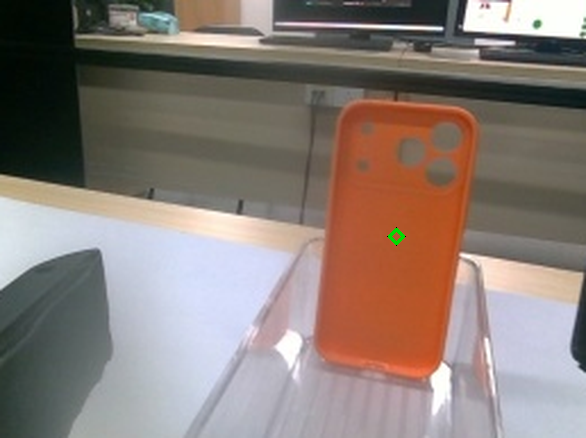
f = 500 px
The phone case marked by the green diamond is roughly 7.6 cm across.
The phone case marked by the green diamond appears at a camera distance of 28.0 cm.
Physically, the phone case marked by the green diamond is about 15.4 cm in length.
